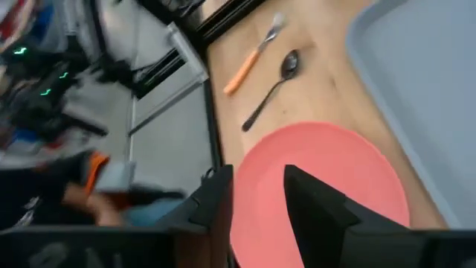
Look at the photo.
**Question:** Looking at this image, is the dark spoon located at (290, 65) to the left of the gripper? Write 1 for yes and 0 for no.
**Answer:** 0

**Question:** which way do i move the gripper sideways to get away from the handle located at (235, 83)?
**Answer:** right

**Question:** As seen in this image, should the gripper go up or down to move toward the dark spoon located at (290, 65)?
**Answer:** up

